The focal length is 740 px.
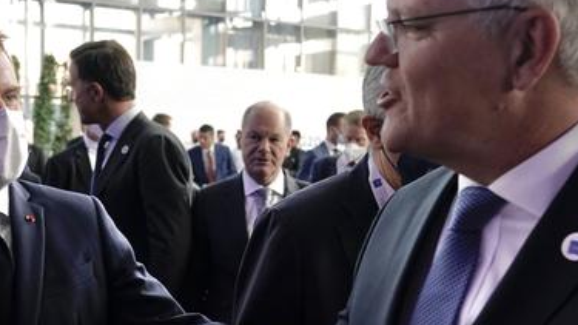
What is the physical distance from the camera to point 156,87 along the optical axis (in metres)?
17.2

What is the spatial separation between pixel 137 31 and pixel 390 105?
1663cm

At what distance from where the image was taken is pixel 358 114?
328 inches

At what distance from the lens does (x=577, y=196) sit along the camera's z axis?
47.6 inches

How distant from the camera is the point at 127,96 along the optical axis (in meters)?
4.33

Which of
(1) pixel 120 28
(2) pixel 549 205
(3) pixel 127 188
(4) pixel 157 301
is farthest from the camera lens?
(1) pixel 120 28

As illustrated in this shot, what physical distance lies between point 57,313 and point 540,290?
1.28 m

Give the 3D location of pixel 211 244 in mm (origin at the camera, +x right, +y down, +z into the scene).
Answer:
(-433, 460, 4161)

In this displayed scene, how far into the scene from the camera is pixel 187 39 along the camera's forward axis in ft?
58.5

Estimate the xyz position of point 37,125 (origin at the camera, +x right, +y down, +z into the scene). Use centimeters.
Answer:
(-459, -67, 1361)

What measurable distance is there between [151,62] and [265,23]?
3.12 meters

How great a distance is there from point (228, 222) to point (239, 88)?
14107mm

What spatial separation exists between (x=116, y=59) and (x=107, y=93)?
7.9 inches

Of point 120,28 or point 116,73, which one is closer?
point 116,73

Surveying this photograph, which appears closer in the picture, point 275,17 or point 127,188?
point 127,188

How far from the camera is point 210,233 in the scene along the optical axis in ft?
13.7

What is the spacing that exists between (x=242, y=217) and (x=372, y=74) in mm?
1892

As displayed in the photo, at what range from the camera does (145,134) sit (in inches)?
163

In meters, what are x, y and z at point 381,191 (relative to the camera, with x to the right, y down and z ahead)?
(0.32, 0.10, 2.52)

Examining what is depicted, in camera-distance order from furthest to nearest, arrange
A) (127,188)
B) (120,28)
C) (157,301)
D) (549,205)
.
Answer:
1. (120,28)
2. (127,188)
3. (157,301)
4. (549,205)

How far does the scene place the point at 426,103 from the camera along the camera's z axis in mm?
1340

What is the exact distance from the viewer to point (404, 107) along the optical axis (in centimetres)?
139
